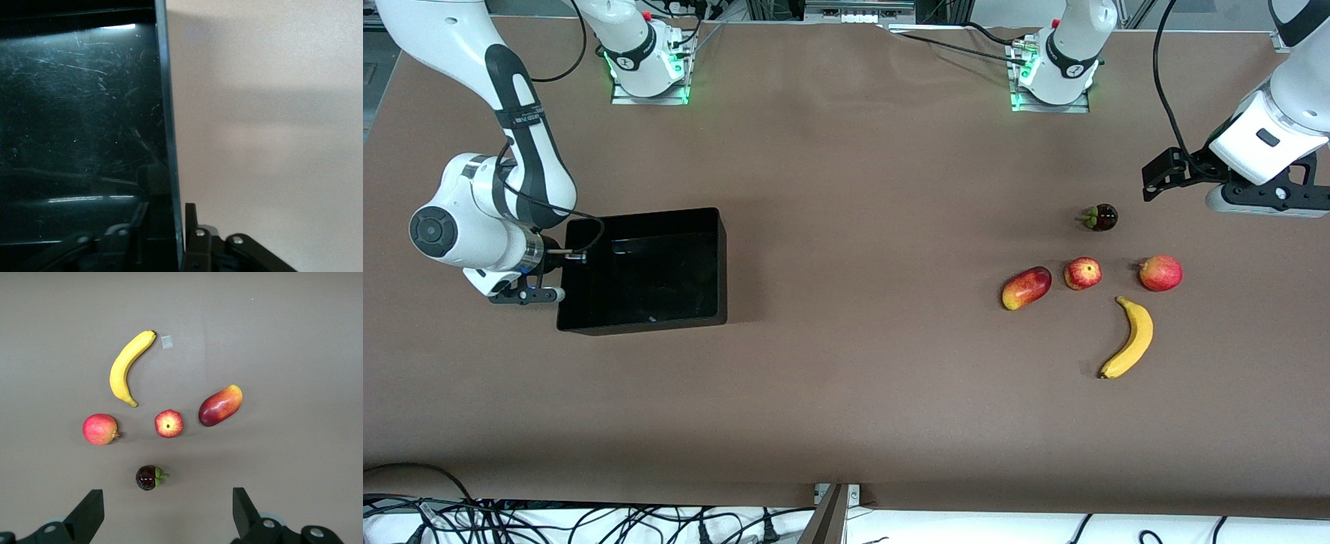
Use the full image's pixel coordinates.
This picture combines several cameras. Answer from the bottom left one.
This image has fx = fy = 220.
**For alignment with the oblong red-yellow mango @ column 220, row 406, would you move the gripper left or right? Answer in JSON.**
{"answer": "right"}

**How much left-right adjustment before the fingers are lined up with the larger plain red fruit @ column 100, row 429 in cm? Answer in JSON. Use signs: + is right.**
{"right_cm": -18.1}

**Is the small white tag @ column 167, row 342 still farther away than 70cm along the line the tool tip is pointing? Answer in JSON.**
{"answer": false}

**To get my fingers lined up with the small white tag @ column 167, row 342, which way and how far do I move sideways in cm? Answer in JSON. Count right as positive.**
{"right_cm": -3.0}

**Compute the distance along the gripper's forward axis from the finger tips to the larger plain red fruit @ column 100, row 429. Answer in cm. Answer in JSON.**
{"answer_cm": 34.1}

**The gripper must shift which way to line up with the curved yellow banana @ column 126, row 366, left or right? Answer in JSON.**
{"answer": "left"}

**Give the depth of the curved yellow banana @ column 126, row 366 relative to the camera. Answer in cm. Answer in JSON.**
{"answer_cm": 52.1}

